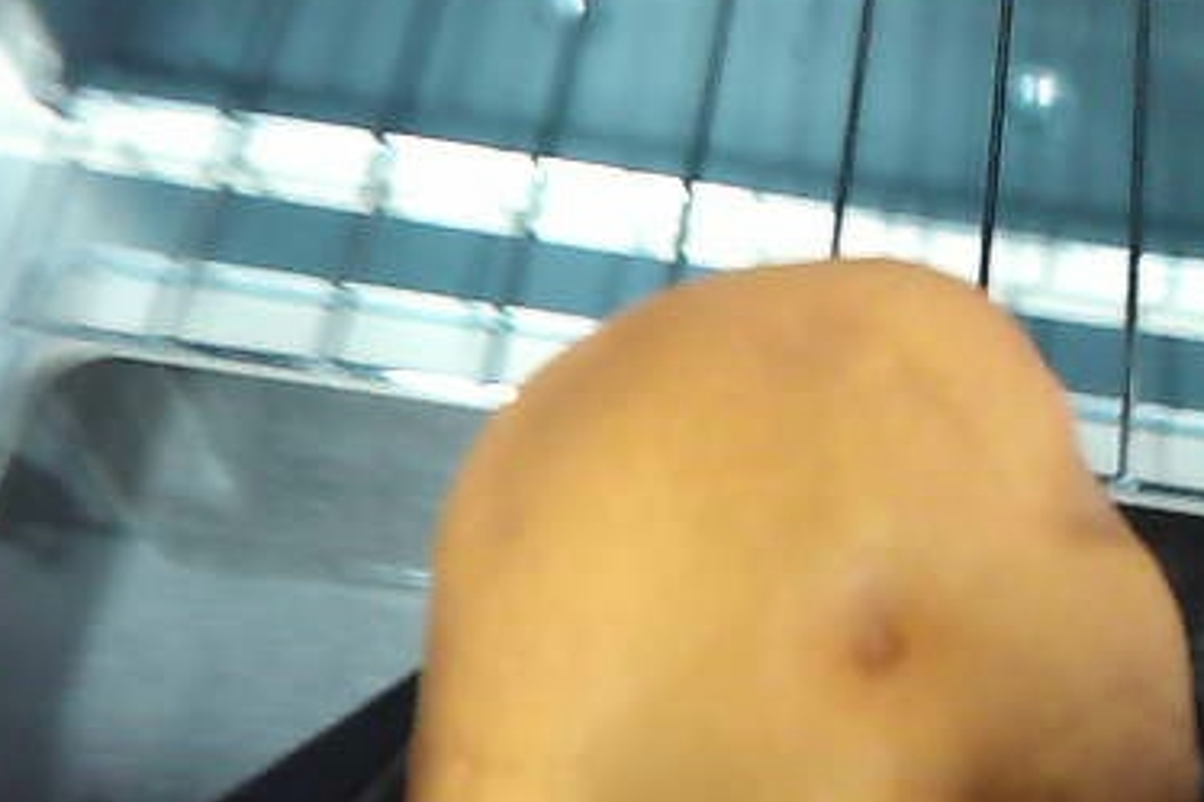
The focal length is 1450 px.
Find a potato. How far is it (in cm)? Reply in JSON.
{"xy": [809, 742], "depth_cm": 8.1}
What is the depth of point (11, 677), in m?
0.26
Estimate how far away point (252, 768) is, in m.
0.26
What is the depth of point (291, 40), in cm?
28.7
